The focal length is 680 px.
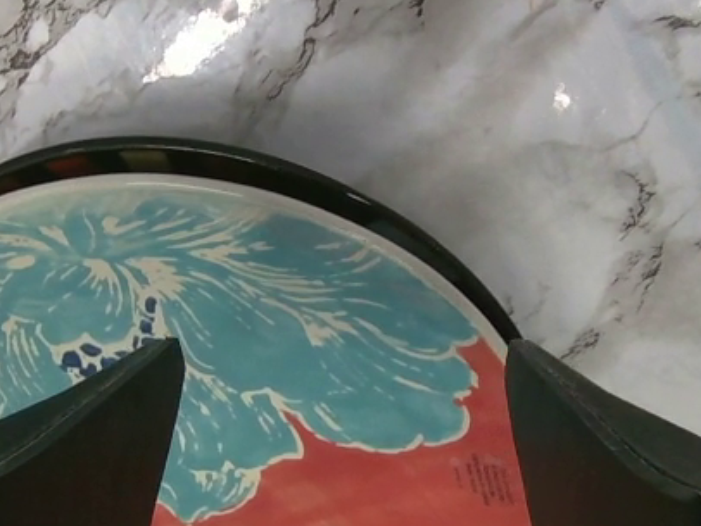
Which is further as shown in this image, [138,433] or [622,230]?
[622,230]

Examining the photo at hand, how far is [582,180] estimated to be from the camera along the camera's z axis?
0.616ft

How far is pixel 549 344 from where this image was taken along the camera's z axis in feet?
0.71

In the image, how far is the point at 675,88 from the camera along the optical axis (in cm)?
17.2

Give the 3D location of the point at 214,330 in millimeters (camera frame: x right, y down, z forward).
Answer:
(-41, 20, 205)

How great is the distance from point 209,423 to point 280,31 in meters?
0.13

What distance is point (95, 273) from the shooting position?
7.67 inches

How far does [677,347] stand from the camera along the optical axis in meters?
0.21

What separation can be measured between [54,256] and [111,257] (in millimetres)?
16

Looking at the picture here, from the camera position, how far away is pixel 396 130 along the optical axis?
0.19m

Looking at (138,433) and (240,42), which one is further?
(240,42)

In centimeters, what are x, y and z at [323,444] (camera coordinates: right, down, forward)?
(-0.9, 6.0, 22.5)

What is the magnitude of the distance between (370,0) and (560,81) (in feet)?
0.17

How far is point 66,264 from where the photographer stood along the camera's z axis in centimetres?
19.2

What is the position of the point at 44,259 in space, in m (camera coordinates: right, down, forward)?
(-0.085, -0.001, 0.190)

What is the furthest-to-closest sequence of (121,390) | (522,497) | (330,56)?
(522,497) > (330,56) > (121,390)

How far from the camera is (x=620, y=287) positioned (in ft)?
0.67

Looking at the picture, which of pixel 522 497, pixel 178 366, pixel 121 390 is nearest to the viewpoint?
pixel 121 390

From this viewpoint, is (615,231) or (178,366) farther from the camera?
(615,231)

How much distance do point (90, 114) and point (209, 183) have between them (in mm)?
60

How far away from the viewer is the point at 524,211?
19.5 centimetres

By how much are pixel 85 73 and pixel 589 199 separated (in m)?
0.15

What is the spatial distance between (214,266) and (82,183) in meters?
0.04
